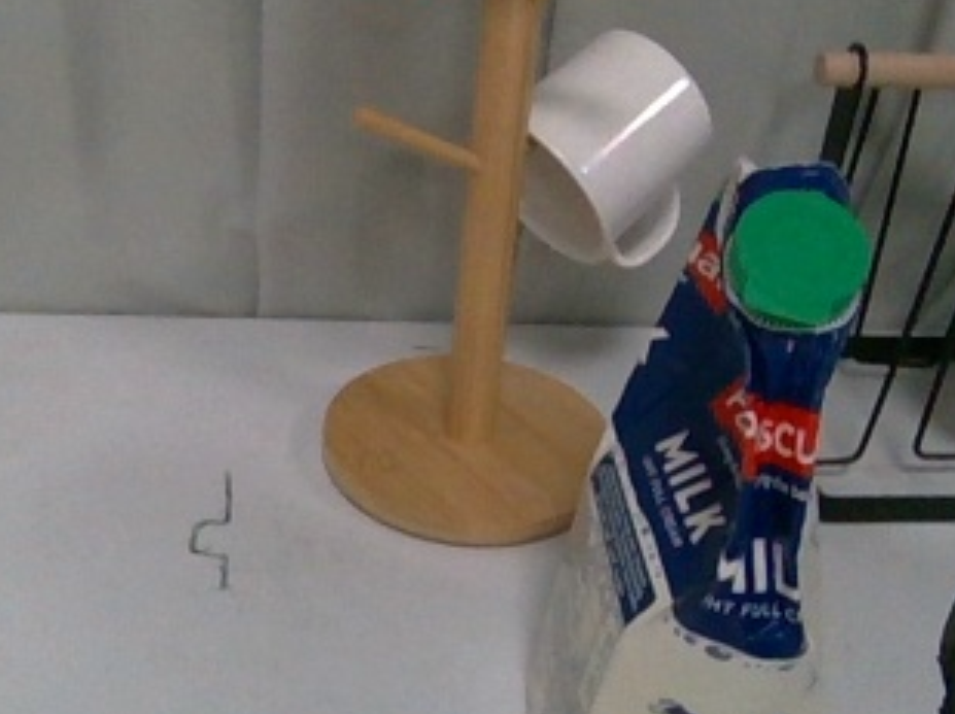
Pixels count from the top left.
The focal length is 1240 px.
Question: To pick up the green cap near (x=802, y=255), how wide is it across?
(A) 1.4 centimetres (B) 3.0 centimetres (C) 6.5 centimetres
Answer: B

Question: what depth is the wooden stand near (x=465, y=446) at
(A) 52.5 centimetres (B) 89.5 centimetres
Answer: A

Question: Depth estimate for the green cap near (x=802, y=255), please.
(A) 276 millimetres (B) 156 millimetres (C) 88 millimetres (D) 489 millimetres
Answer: A

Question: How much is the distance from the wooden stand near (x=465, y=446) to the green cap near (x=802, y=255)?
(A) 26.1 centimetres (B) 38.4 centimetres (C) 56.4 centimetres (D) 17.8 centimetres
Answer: A

